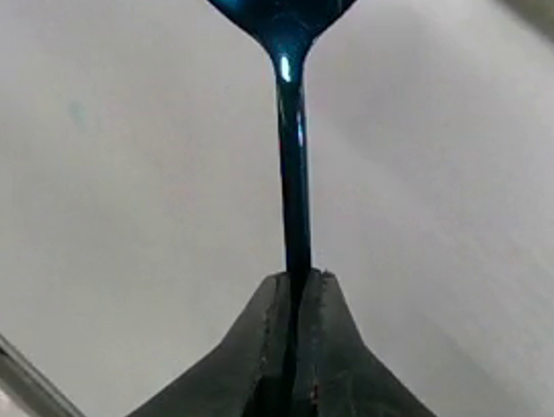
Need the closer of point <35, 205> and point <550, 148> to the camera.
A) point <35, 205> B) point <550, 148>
B

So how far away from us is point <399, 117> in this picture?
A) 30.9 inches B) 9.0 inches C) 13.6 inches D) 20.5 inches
B

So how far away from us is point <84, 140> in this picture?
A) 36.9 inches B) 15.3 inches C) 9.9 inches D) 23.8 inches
C

